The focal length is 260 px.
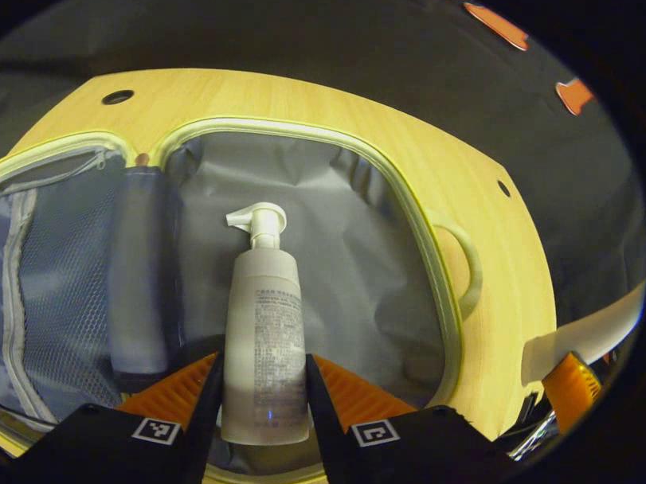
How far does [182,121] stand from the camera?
0.277m

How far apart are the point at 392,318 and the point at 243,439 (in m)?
0.161

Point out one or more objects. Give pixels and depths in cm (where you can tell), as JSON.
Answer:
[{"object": "open suitcase", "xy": [315, 204], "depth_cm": 25.5}, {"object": "pump bottle", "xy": [264, 338], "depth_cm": 12.1}, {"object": "tabletop", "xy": [506, 299]}]

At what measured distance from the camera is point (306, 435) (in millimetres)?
95

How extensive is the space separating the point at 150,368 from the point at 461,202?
0.512 m

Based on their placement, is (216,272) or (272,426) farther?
(216,272)

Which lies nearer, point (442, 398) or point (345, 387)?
point (345, 387)

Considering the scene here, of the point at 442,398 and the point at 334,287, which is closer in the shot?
the point at 442,398

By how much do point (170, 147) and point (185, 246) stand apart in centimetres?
9.3

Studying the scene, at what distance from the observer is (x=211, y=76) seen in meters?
0.345

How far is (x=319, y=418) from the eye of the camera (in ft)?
0.266

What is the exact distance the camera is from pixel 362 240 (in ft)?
0.798

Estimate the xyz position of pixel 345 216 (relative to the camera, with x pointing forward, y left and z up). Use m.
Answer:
(0.256, -0.023, 0.029)

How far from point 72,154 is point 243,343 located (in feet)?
0.778

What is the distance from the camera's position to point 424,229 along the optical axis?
211 mm

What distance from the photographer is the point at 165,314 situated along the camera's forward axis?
115 millimetres

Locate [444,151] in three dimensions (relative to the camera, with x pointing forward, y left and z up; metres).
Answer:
(0.497, -0.282, 0.227)

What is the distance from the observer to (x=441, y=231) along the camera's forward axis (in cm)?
36.9
